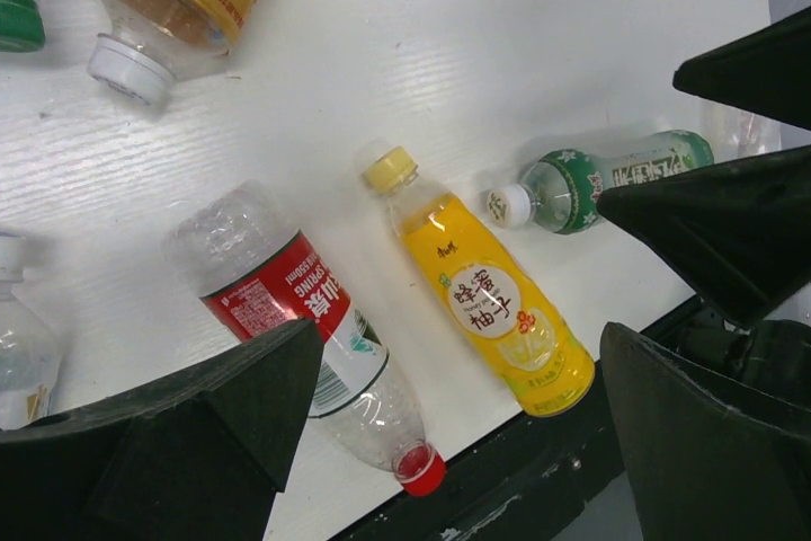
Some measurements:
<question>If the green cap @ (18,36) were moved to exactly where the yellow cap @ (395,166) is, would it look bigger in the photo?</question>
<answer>No.</answer>
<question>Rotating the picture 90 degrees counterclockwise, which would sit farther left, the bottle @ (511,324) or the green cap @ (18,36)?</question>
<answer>The green cap.</answer>
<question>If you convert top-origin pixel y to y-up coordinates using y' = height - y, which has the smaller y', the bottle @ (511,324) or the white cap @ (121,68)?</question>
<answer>The bottle.</answer>
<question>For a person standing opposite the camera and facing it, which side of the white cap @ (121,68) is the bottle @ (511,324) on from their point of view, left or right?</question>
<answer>Left.</answer>
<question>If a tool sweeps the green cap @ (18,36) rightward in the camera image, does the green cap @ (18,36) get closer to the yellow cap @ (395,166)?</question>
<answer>Yes.</answer>
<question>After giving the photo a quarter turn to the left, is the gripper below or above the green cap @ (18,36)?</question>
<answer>Above.</answer>
